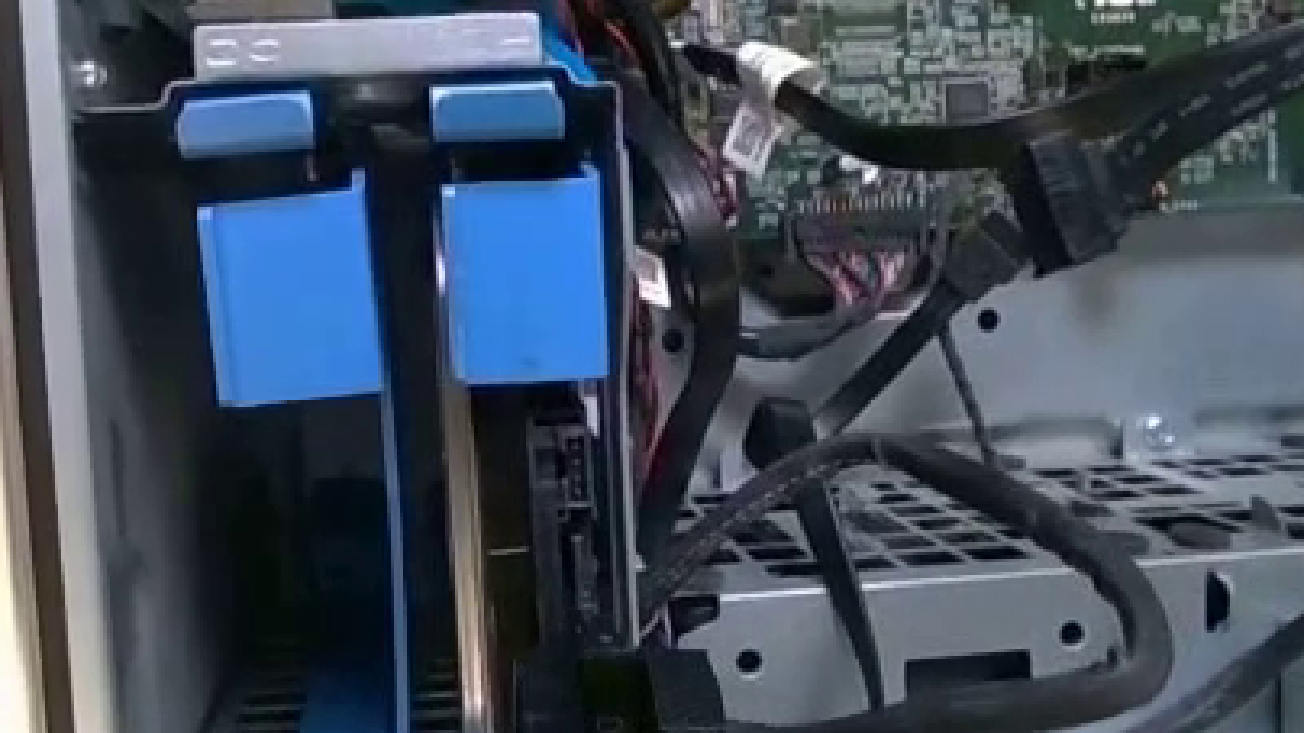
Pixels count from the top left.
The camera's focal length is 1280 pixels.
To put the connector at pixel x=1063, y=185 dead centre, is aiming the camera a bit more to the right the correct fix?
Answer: yes
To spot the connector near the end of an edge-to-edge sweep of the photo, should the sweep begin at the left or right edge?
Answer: left
